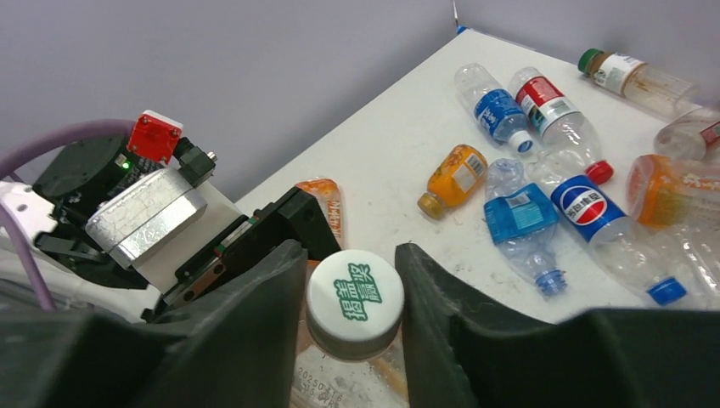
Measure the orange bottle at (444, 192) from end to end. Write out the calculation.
True size ≈ 12.1 cm
Endpoints: (427, 214), (478, 152)
Apparent size = sqrt((478 - 427)^2 + (214 - 152)^2) = 80 px
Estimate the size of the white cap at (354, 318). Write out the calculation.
True size ≈ 3.2 cm
Endpoints: (354, 250), (354, 359)
Apparent size = 359 - 250 = 109 px
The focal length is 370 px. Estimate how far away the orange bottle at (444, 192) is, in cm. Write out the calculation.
Distance from the camera = focal length * true size / apparent size = 370 * 12.1 / 80 = 56.0 cm
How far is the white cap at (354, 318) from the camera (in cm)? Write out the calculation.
Distance from the camera = focal length * true size / apparent size = 370 * 3.2 / 109 = 10.9 cm
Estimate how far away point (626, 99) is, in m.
0.58
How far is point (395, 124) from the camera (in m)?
0.74
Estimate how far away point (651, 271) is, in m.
0.40
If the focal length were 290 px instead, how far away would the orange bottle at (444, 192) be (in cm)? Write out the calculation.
Distance from the camera = focal length * true size / apparent size = 290 * 12.1 / 80 = 43.9 cm
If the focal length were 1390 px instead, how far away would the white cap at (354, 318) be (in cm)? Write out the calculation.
Distance from the camera = focal length * true size / apparent size = 1390 * 3.2 / 109 = 40.8 cm
